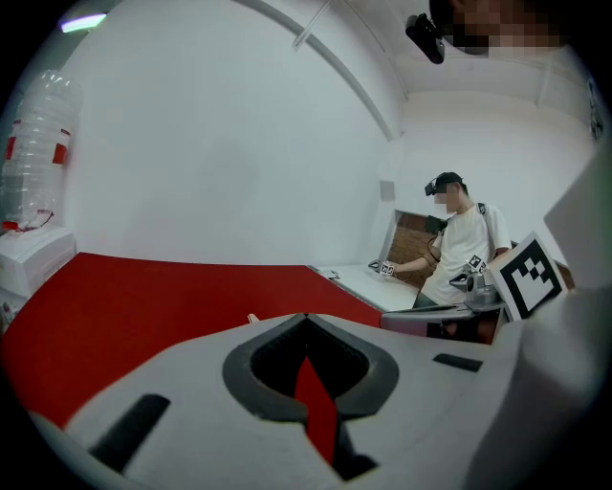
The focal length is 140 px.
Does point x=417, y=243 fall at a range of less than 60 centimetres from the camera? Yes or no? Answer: no
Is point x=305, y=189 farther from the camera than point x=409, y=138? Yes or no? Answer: no
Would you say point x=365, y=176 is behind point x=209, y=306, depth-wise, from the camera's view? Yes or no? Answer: yes
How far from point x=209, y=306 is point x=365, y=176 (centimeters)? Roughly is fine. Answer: 135
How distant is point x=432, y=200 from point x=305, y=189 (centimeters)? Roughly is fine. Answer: 132
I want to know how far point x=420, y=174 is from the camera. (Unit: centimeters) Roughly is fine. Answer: 120
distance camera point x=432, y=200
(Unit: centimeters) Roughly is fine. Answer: 114
